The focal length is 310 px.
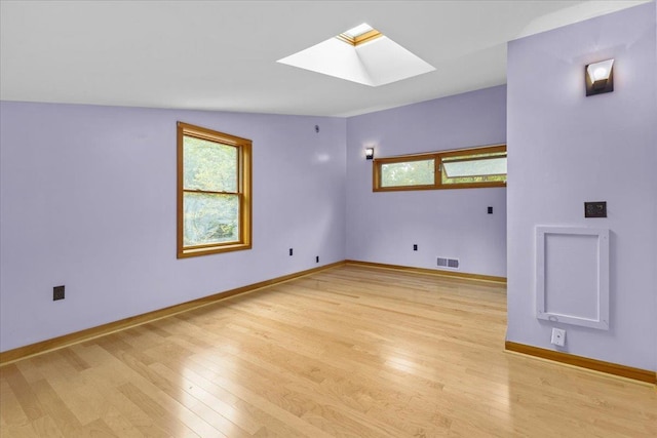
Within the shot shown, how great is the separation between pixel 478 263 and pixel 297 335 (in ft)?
10.1

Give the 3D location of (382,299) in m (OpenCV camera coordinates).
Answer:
(0.66, 0.98, 3.80)

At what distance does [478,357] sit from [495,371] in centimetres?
20

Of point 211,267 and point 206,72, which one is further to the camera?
point 211,267

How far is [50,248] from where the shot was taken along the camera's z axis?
253cm

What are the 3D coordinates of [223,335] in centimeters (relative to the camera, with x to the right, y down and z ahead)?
(-94, 104, 277)

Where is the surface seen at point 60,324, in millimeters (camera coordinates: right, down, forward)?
(-2229, 878, 2582)

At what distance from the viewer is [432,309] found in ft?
11.2

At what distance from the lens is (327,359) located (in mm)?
2326

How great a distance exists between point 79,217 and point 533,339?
3819 millimetres

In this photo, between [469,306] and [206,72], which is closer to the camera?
[206,72]

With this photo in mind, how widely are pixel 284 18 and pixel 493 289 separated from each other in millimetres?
3952

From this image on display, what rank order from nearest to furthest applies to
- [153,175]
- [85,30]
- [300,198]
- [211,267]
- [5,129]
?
1. [85,30]
2. [5,129]
3. [153,175]
4. [211,267]
5. [300,198]

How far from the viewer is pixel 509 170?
2.47 metres

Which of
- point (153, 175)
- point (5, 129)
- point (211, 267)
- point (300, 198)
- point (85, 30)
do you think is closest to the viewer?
point (85, 30)

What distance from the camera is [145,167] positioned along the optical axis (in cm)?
311

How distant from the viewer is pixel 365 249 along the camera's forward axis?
18.8 feet

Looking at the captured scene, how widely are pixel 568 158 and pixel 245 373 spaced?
2.72m

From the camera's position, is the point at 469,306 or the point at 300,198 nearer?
the point at 469,306

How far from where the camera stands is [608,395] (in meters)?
1.86

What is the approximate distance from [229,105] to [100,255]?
1988mm

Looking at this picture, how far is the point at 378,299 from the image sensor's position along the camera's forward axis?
3809 millimetres

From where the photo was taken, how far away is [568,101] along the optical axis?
2.21 metres
